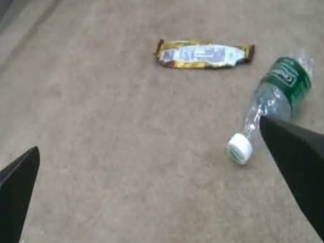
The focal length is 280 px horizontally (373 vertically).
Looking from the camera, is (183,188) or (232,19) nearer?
(183,188)

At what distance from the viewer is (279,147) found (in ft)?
0.410

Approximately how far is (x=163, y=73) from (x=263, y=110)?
0.731 feet

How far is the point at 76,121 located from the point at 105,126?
0.066m

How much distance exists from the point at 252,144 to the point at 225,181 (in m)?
0.055

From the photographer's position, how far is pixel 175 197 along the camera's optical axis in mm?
406

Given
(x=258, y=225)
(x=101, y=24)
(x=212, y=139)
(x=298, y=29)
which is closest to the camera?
(x=258, y=225)

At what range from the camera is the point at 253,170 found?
1.352ft

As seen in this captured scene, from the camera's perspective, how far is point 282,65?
43.2 centimetres

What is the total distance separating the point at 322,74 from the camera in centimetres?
49.7

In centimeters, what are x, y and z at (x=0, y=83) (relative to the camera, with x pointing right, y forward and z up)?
(-41.0, 66.6, 7.2)

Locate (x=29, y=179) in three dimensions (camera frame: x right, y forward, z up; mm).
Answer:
(-58, 117, -19)

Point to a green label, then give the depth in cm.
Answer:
(287,75), 42.1 cm

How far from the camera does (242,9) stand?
0.659 meters

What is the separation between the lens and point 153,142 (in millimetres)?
471

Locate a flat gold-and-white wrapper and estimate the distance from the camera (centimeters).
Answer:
(203, 55), 56.7 centimeters

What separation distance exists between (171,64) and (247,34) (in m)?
0.167

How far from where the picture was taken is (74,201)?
42.8 centimetres

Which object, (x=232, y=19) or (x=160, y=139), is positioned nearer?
(x=160, y=139)
